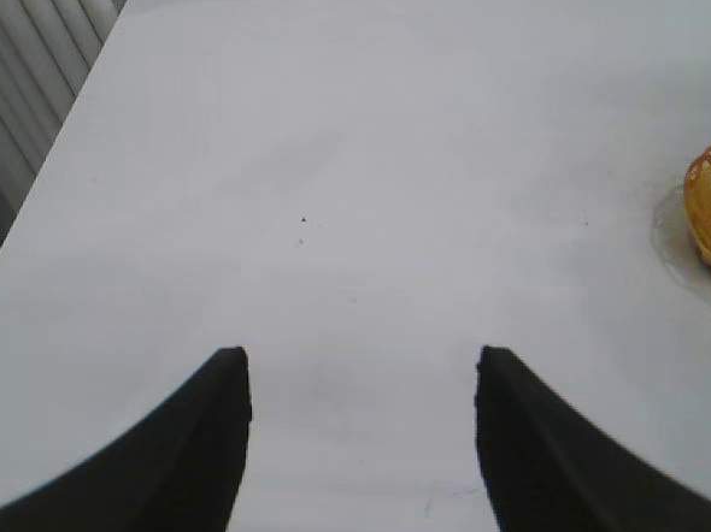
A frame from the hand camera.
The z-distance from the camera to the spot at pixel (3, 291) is 40.5 centimeters.
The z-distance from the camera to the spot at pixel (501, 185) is 45.5 centimeters.
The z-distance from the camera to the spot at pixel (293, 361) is 37.6 centimeters.
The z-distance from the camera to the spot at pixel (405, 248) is 42.2 centimeters.
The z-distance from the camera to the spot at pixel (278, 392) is 36.5 centimeters.
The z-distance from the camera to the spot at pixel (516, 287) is 40.5 centimeters.
